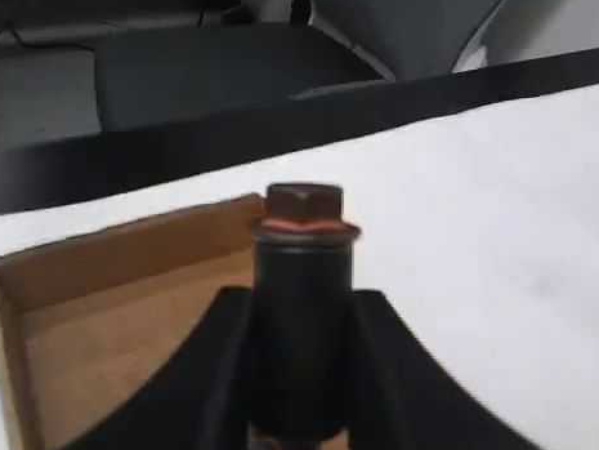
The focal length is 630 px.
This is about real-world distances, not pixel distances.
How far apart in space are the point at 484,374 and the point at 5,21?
170.8 centimetres

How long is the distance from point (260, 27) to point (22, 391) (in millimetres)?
919

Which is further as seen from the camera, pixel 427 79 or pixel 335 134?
pixel 427 79

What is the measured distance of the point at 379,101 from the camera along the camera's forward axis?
0.51 metres

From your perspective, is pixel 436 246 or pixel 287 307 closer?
pixel 287 307

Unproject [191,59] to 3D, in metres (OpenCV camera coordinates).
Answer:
(-0.173, -0.264, 0.998)

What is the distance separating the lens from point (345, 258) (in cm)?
10.8

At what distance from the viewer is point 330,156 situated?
45.6 cm

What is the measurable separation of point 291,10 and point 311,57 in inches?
14.23

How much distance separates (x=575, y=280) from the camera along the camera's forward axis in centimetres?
41.4

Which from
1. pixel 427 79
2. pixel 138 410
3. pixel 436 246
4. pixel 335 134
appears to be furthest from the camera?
pixel 427 79

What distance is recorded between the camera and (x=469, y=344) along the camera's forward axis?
1.209 ft

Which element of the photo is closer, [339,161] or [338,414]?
[338,414]

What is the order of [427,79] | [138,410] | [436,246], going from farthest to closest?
[427,79] → [436,246] → [138,410]

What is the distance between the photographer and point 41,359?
322 mm

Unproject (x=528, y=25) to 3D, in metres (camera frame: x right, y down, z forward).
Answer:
(0.329, -0.287, 0.899)

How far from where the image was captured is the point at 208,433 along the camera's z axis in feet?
0.24

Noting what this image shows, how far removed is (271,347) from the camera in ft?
0.36

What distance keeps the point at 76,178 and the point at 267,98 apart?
1.890 feet

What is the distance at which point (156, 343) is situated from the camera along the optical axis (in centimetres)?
33.7

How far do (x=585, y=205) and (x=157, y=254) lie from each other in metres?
0.30

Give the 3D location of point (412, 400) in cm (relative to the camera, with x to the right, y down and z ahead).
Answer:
(1.4, 2.2, 8.2)

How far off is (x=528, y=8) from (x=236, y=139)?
0.62 meters
